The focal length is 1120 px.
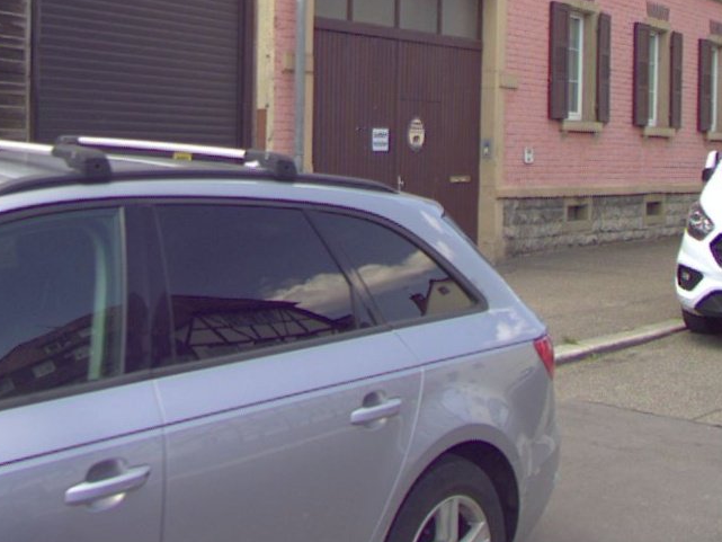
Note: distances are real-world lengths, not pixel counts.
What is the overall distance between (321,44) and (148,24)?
8.55ft

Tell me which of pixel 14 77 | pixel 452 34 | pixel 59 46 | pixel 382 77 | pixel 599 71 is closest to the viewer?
pixel 14 77

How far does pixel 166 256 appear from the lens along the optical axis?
3434 millimetres

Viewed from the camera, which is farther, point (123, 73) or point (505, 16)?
point (505, 16)

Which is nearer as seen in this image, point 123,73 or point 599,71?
point 123,73

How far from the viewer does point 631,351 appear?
9.10 meters

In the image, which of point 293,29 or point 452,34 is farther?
point 452,34

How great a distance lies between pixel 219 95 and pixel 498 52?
5222 mm

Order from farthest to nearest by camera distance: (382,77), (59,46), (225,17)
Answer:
1. (382,77)
2. (225,17)
3. (59,46)

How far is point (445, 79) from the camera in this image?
45.1ft

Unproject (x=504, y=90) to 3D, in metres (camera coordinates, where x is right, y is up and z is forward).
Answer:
(1.77, 2.21, 14.59)

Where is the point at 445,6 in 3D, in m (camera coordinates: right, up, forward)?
(1.00, 3.10, 13.76)

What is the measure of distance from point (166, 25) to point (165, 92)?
0.58m

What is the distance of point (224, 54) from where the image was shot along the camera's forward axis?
10.4 metres

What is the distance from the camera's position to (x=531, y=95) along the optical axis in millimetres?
15208

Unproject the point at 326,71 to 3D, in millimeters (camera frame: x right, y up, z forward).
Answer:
(-376, 2023, 11851)

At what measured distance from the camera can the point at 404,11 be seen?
15.3m

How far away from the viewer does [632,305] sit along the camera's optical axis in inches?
421

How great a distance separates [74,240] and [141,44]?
7109 mm

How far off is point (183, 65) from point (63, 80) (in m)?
1.46

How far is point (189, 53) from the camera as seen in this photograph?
9.96 m

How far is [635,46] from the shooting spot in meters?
17.9

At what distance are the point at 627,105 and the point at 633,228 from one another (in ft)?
5.94
